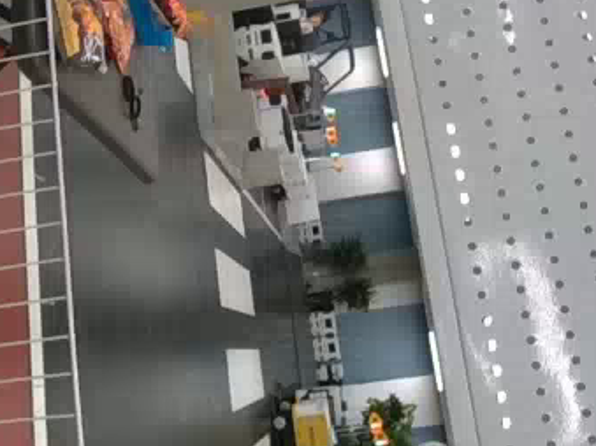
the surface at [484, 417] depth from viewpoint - 440 mm.
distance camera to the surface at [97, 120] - 1381 mm.
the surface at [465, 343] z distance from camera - 448 mm.
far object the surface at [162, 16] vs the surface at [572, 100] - The surface at [162, 16].
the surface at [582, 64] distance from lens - 465 mm.
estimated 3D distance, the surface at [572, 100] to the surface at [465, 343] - 174 mm.
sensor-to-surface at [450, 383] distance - 445 mm.
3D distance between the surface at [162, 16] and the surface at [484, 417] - 1451 mm.
